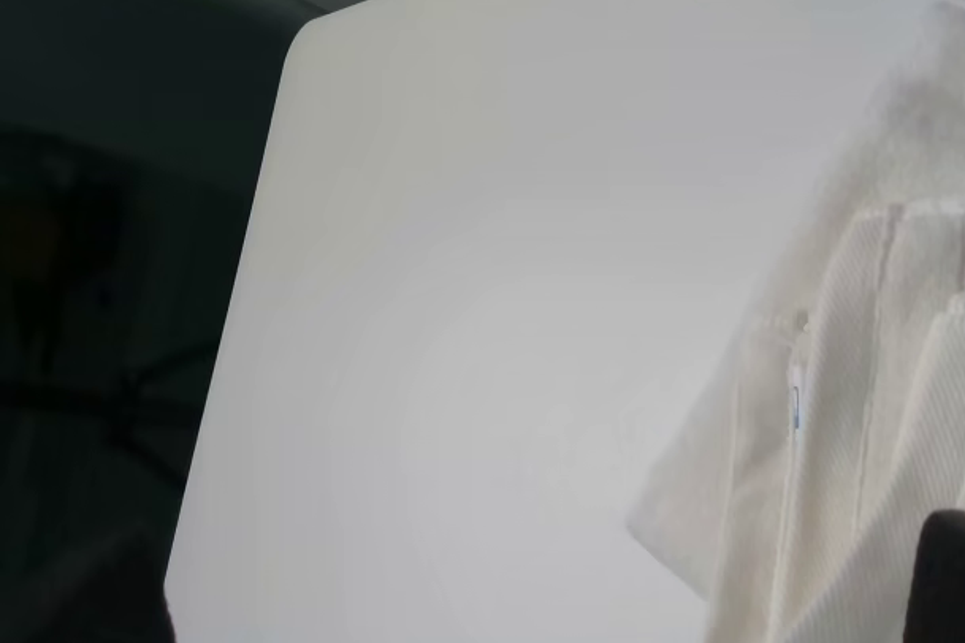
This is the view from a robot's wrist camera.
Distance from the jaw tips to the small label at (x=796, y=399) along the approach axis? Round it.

16 cm.

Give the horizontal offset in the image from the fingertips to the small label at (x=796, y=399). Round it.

Right 9 cm.

